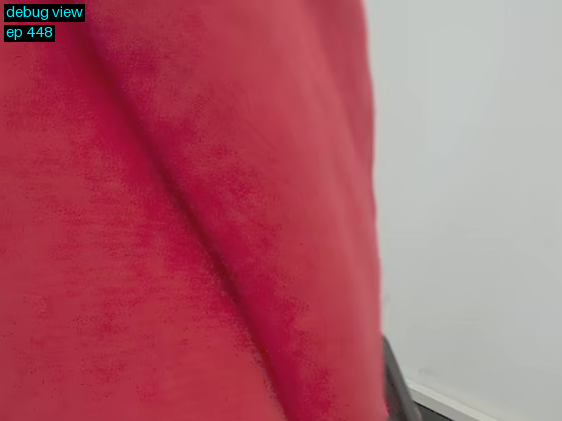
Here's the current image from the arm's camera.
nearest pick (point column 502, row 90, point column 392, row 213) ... point column 502, row 90
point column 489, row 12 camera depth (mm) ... 596
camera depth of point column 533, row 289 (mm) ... 628
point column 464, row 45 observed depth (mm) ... 627
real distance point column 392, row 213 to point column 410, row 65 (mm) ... 191
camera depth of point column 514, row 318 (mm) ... 656
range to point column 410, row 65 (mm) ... 684
